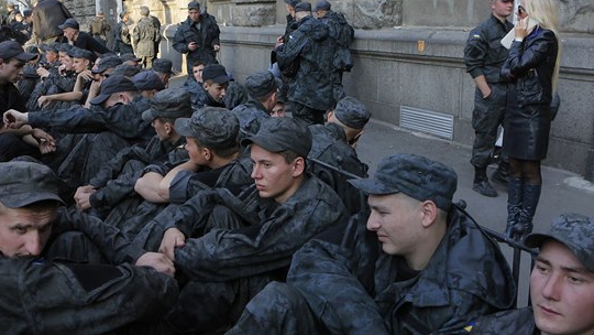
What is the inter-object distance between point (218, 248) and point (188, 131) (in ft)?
3.64

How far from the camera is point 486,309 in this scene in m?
2.65

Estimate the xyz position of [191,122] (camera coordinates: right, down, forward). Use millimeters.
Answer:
(-617, -261, 4273)

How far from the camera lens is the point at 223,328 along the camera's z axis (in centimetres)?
381

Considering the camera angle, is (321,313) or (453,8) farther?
(453,8)

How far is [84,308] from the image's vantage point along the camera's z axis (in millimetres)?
2658

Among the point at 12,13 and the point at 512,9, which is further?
the point at 12,13

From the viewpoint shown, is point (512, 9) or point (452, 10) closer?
point (512, 9)

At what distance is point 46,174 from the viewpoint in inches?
113

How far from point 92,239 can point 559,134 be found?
5.50 m

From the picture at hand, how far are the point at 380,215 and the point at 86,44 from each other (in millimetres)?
9119

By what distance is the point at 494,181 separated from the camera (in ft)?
24.1

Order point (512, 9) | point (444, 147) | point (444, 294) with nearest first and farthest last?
point (444, 294) → point (512, 9) → point (444, 147)

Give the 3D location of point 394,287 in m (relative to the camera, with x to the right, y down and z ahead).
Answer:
(0.38, 0.47, 2.84)

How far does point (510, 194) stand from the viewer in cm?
558

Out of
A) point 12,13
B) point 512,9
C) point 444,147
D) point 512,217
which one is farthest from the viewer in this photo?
point 12,13

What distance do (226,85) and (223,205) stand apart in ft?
11.4

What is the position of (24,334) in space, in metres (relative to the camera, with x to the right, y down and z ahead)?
(-0.99, 0.61, 2.65)

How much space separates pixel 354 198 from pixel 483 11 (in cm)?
492

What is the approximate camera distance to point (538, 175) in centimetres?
548

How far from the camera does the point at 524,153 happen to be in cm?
540

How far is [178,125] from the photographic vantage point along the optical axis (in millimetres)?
4574

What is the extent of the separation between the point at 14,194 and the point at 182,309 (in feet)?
3.99
